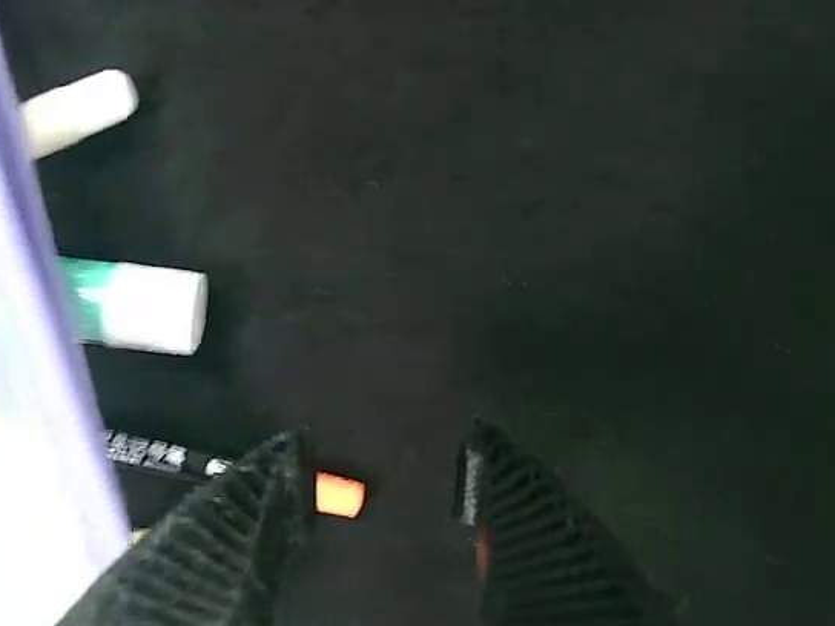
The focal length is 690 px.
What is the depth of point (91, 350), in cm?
19.1
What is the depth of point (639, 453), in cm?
19.8
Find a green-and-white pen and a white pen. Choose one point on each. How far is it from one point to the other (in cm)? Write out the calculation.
Green-and-white pen: pixel (135, 304), depth ≈ 17.6 cm
White pen: pixel (79, 112), depth ≈ 17.2 cm
Offset in the image plane ≈ 4.8 cm
Depth offset = 17.6 - 17.2 = 0.4 cm
Distance = √(offset in the image plane² + depth offset²) = √(4.8² + 0.4²) = 4.8 cm
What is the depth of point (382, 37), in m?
0.178
